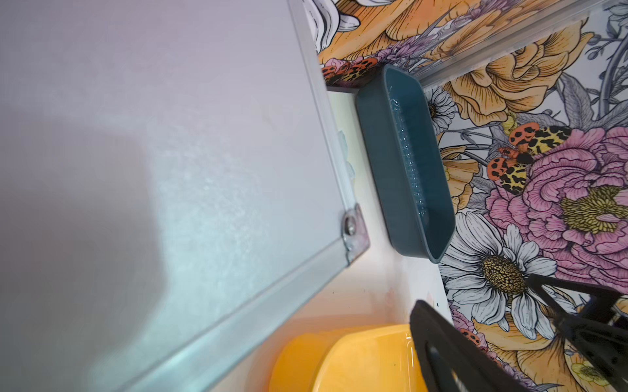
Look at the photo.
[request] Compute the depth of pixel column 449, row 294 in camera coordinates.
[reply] The depth is 689 mm.
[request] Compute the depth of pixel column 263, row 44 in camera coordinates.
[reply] The depth is 91 mm.
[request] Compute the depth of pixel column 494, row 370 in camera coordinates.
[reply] The depth is 61 mm.
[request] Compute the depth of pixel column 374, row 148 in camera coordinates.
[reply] The depth is 412 mm.
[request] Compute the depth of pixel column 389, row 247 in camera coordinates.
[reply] The depth is 428 mm.
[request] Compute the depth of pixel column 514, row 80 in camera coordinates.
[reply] The depth is 494 mm.
